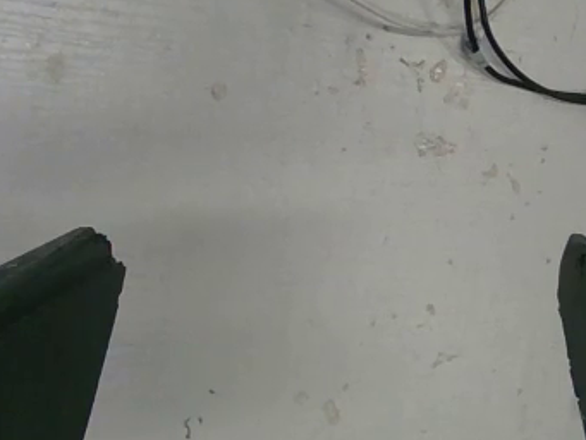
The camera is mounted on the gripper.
How far is pixel (2,16) located from pixel (40,126) (inches)? Use a full sentence.
The actual distance between pixel (2,16) and pixel (40,126) is close to 1.5 inches.
Work out how far pixel (380,243) is from the camera's viewpoint. Use inches. Use a full sentence.
The depth of pixel (380,243) is 12.7 inches.
Let me know whether pixel (2,16) is farther from the camera than 6 inches.
Yes
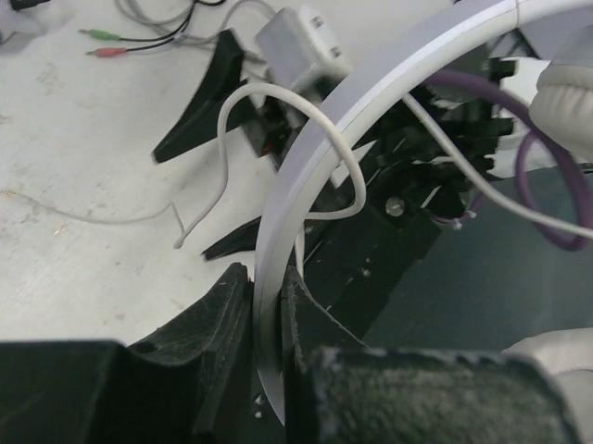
How far is pixel (240,345) located from pixel (86,211) (inches)? Use a full sentence.
The actual distance between pixel (240,345) and pixel (86,211) is close to 17.7 inches.
Work out how far pixel (86,211) is from the camera's viewpoint. Use inches. Use a full sentence.
The depth of pixel (86,211) is 18.0 inches.
Let me know whether pixel (183,211) is farther from the camera than 11 inches.
Yes
